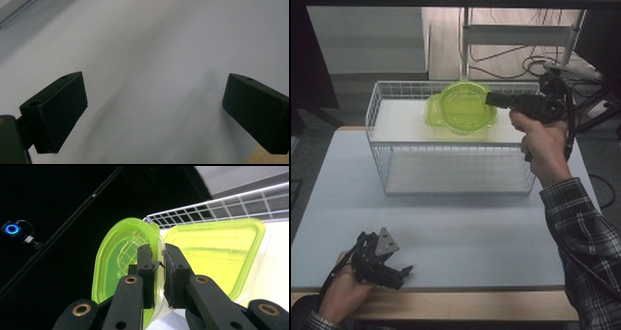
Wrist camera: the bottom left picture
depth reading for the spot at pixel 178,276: 8 centimeters.
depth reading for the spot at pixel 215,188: 172 centimeters.
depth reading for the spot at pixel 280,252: 17 centimeters.
